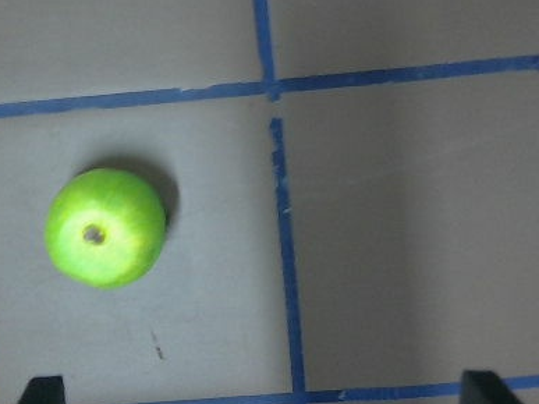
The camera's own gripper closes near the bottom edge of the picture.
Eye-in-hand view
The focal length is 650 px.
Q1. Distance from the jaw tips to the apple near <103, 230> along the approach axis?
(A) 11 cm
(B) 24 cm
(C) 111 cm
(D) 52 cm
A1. B

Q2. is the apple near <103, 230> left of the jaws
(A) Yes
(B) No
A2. A

